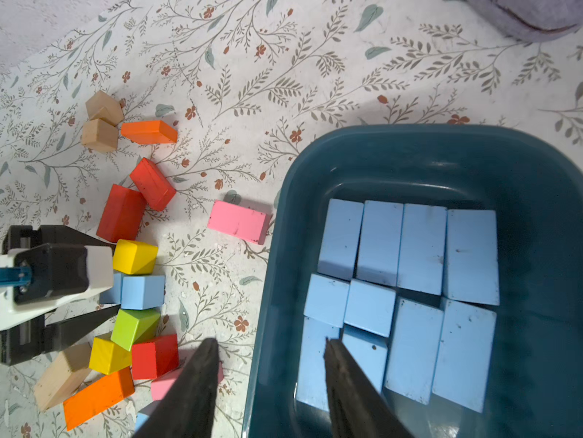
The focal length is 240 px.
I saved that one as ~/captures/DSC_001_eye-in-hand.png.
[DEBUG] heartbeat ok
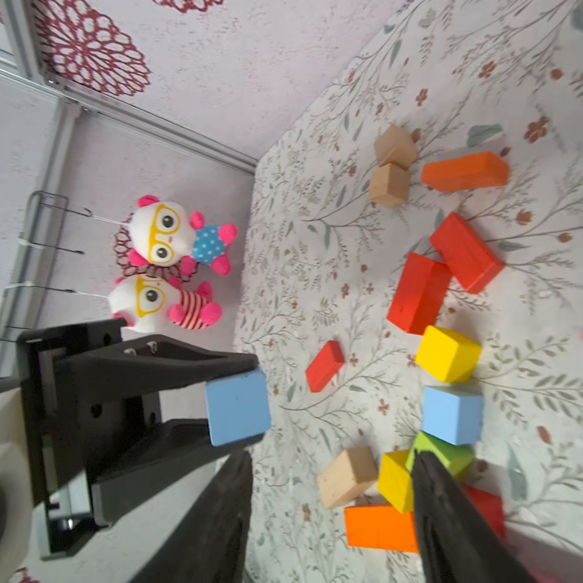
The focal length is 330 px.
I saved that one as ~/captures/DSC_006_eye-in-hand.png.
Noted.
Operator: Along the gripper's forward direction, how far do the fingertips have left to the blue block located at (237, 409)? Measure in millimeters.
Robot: The remaining forward travel before the fingers are even with the blue block located at (237, 409) is 53 millimetres.
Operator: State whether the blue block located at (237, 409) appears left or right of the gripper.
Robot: From the hand's current position, the blue block located at (237, 409) is to the left.
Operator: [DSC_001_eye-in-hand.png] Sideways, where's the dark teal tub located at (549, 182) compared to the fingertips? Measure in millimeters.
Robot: The off-center distance of the dark teal tub located at (549, 182) from the gripper centerline is 156 millimetres to the right.
